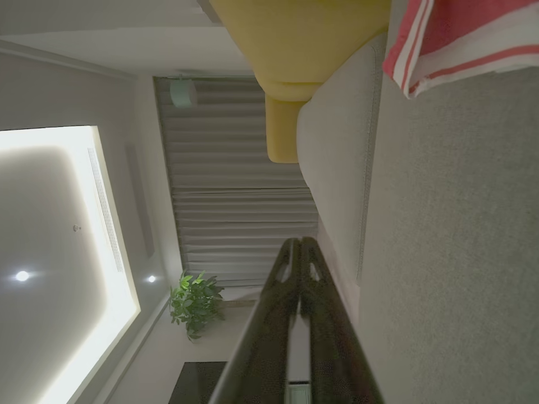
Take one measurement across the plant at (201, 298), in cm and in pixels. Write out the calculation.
Actual size ≈ 70.1 cm
Endpoints: (171, 321), (218, 286)
Size in the image = √((218 - 171)² + (321 - 286)²) = 59 px
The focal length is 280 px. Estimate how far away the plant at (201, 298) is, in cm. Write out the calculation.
Distance = focal length · actual size / size in the image = 280 · 70.1 / 59 = 332.7 cm
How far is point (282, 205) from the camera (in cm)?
378.6
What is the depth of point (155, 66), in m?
2.592
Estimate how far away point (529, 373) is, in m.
0.133
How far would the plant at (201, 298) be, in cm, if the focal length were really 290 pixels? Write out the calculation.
Distance = focal length · actual size / size in the image = 290 · 70.1 / 59 = 344.6 cm
